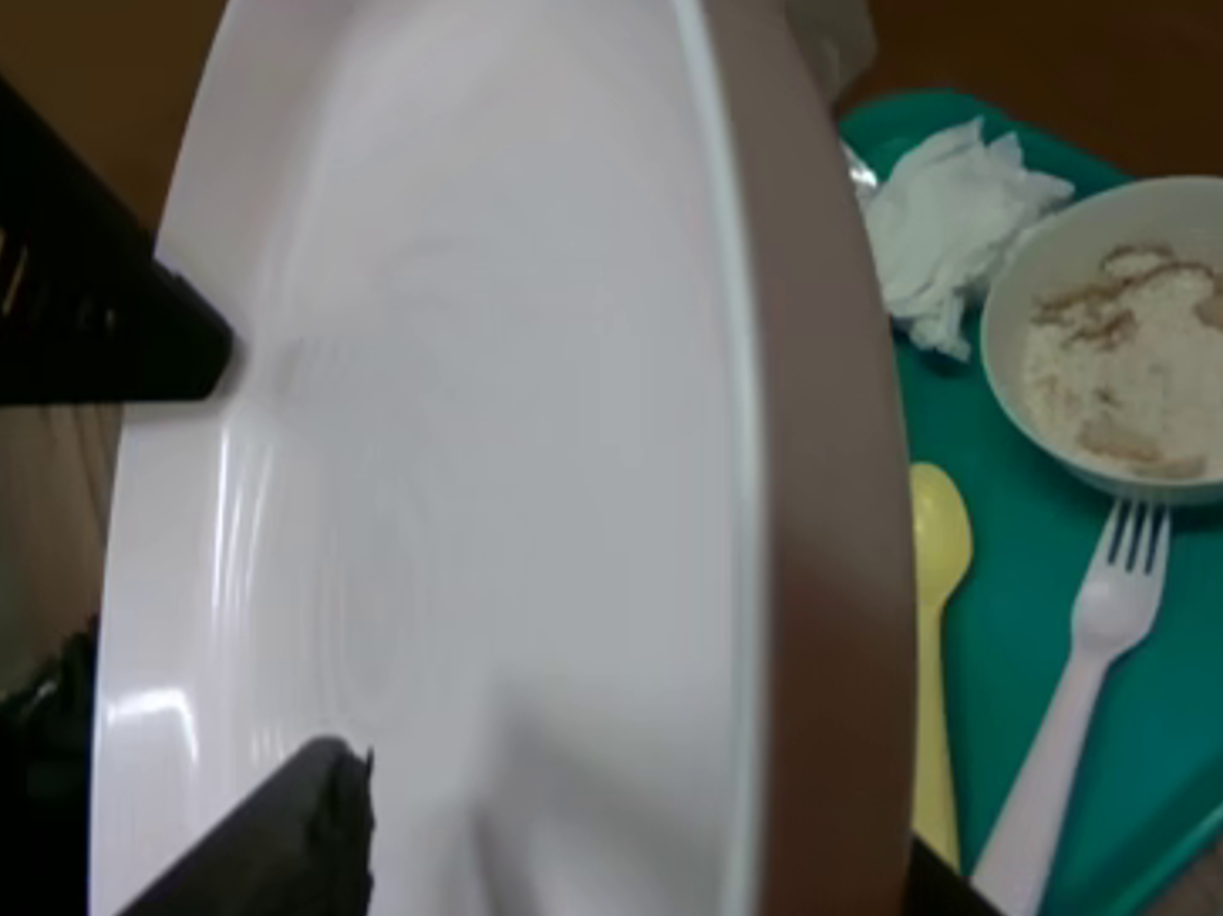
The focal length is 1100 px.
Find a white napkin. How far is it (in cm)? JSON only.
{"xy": [961, 200], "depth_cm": 42.8}
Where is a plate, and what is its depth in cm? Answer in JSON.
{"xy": [507, 550], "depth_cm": 12.5}
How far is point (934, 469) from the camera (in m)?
0.408
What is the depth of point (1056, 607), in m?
0.380
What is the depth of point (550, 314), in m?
0.123
